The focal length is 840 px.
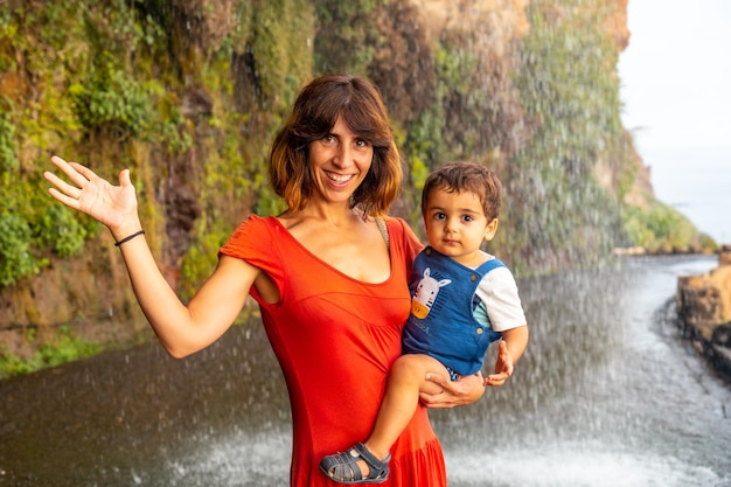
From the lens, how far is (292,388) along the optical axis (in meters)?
1.97

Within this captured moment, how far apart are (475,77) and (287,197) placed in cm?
1374

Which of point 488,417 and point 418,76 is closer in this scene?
point 488,417

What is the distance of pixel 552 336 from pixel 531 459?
4.34 meters

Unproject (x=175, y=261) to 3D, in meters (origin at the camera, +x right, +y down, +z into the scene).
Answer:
(-2.14, 0.20, 9.42)

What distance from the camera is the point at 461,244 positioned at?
6.92ft

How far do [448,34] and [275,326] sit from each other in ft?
44.4

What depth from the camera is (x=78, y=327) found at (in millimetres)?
7996

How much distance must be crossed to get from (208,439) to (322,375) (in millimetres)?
3752

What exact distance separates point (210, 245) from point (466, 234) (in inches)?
318

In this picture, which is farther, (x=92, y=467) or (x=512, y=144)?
(x=512, y=144)

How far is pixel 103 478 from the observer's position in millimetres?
4711

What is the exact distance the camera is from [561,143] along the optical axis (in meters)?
17.4

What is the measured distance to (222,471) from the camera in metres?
4.86

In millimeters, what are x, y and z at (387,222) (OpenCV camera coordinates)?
(57, -55, 2199)

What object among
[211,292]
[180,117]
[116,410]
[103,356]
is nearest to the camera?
[211,292]

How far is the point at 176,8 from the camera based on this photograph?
30.4 feet

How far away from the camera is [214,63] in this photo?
10.1 metres

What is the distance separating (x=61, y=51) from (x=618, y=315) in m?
7.36

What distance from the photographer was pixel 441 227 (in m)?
2.13

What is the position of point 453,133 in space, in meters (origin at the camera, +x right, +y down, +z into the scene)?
(1.57, -1.96, 14.93)

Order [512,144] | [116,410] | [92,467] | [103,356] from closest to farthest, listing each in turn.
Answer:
[92,467]
[116,410]
[103,356]
[512,144]

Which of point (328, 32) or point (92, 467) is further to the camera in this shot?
point (328, 32)
